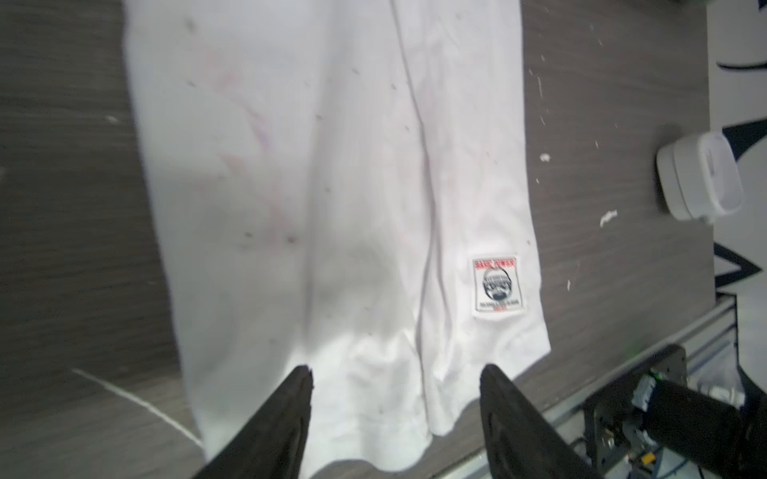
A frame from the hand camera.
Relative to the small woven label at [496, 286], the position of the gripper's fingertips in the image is lower.
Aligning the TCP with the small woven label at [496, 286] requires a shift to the right.
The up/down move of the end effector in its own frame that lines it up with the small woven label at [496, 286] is 0.04 metres down.
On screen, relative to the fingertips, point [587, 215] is higher.
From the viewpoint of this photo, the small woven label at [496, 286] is 0.21 metres away.
